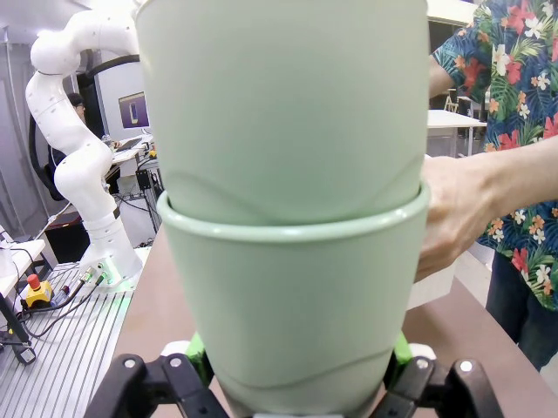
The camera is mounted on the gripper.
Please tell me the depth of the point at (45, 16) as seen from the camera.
2.831 m

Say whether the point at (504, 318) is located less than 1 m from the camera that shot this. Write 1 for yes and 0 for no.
1

